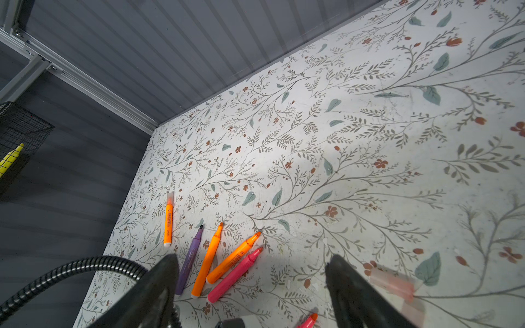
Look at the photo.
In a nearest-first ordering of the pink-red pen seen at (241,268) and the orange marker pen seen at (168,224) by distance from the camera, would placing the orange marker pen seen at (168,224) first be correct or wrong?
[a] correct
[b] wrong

b

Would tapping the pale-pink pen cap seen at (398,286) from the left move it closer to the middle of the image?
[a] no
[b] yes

a

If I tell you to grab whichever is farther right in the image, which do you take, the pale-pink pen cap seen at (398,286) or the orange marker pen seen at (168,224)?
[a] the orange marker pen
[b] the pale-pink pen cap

b

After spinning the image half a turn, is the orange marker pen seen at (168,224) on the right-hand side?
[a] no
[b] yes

b

